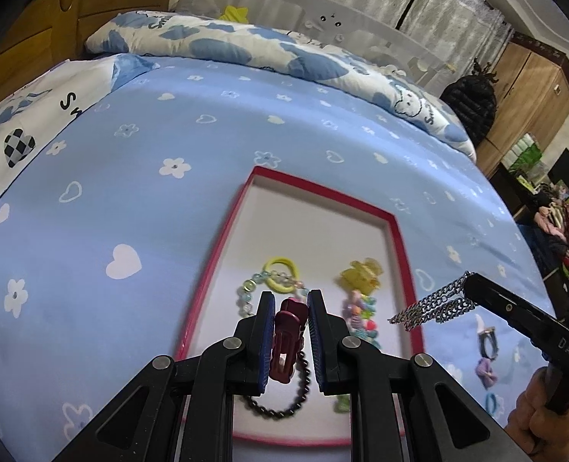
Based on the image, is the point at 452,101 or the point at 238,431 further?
the point at 452,101

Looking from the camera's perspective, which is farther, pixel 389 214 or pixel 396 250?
pixel 389 214

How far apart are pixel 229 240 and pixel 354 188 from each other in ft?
0.77

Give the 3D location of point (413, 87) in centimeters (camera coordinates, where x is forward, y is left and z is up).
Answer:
(97.3, -68.9, 78.9)

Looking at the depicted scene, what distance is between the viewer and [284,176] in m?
0.31

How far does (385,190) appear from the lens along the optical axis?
405 millimetres

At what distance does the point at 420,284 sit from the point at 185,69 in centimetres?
76.5

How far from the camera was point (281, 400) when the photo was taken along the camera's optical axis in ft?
0.49

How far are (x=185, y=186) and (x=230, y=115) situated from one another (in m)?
0.22

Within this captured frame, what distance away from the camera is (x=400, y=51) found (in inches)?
43.05

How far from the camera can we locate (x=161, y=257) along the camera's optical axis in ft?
0.66

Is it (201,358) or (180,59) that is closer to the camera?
(201,358)

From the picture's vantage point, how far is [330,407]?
154mm

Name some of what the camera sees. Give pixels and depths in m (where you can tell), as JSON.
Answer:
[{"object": "yellow hair tie", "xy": [282, 272]}, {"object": "dark beaded bracelet", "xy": [283, 400]}, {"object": "shallow red-rimmed box", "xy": [226, 244]}, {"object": "pale beaded bracelet", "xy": [249, 293]}, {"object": "blue bed sheet", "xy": [134, 190], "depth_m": 0.240}, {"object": "dark red hair clip", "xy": [287, 335], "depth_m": 0.100}]

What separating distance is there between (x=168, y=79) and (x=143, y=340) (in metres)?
0.60

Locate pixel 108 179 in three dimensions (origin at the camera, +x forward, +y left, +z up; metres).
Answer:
(0.237, 0.225, 0.067)

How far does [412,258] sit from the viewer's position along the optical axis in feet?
1.03

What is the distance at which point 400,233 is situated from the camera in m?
0.30
